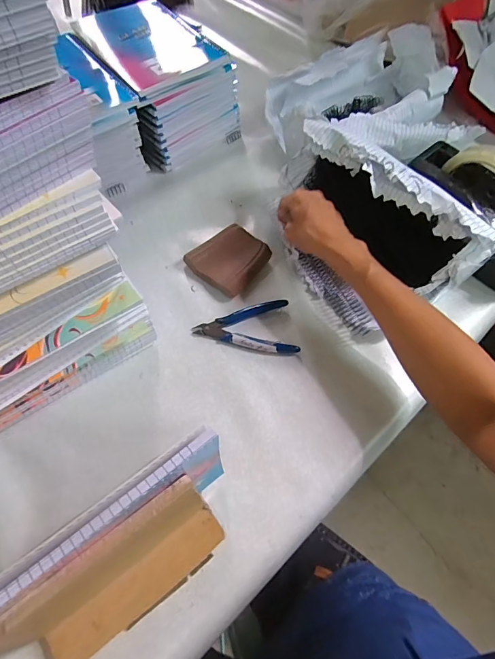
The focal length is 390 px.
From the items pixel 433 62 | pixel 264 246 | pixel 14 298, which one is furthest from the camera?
pixel 433 62

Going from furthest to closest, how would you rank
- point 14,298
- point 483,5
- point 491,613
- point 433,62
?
point 491,613 → point 483,5 → point 433,62 → point 14,298

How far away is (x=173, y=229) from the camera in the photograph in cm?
55.2

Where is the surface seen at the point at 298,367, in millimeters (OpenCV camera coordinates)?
(60, 44, 451)

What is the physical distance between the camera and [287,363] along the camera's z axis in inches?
17.86

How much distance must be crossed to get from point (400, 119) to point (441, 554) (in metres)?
1.144

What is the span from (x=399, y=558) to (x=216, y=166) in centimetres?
117.1

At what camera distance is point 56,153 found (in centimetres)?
24.5

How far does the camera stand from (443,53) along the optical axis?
26.54 inches

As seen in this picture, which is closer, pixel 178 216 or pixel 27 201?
pixel 27 201

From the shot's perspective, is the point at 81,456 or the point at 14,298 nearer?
the point at 14,298

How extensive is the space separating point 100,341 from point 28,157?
19.8 centimetres

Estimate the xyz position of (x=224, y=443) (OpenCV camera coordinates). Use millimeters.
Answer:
(-24, 119, 404)

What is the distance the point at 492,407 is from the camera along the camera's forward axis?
12.97 inches

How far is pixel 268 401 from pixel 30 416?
0.254m

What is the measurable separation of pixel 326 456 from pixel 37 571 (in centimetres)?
27.3

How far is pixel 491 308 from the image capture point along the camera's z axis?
0.509m

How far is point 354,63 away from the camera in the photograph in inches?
25.37

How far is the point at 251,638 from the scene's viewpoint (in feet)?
1.591

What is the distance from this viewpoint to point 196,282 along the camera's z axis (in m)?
0.507

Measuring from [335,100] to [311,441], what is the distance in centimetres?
56.6

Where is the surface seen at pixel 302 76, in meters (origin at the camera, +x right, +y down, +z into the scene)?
(0.085, -0.387, 0.593)

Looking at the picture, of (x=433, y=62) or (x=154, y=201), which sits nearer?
(x=154, y=201)
